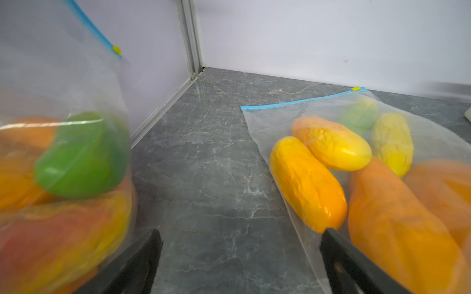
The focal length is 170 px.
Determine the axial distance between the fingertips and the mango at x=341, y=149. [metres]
0.100

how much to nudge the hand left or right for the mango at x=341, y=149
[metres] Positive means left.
-0.115

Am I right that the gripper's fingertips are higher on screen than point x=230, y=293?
yes

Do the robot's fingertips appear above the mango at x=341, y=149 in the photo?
no

